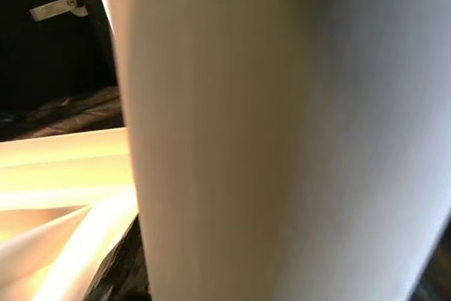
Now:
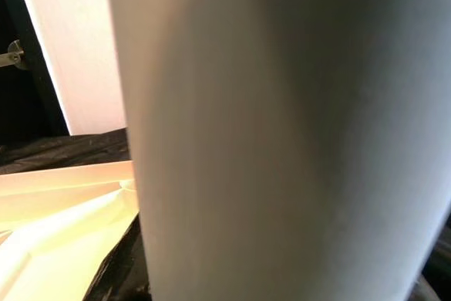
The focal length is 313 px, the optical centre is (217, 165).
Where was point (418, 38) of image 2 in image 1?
out of view
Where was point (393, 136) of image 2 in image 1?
out of view
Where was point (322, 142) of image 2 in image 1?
out of view
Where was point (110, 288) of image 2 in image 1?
on the gripper
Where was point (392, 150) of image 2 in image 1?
out of view
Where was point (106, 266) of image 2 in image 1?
on the gripper
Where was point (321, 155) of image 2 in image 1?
out of view
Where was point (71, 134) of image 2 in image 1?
hidden
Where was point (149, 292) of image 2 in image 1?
on the gripper
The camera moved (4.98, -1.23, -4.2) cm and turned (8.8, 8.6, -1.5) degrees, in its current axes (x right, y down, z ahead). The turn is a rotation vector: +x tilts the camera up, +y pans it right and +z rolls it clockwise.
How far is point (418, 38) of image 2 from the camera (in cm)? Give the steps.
Same point in image 1: out of view, so can't triangulate
Estimated depth ≈ 4.3 cm
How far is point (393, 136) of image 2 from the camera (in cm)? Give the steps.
Same point in image 1: out of view, so can't triangulate
Estimated depth ≈ 4.8 cm
